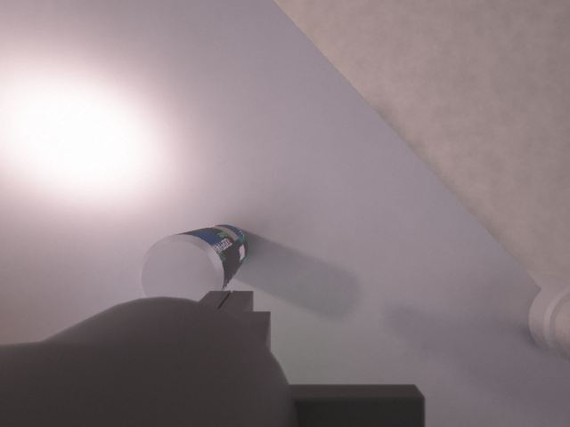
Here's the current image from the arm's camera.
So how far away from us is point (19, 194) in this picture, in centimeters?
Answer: Around 29.4cm
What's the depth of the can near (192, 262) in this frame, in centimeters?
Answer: Around 16.4cm
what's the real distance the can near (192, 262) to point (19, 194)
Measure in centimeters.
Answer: Around 27.1cm
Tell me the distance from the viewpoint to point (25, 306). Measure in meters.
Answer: Around 0.295m
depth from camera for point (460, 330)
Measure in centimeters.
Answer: Around 30.4cm
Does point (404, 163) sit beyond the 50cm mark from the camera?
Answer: No
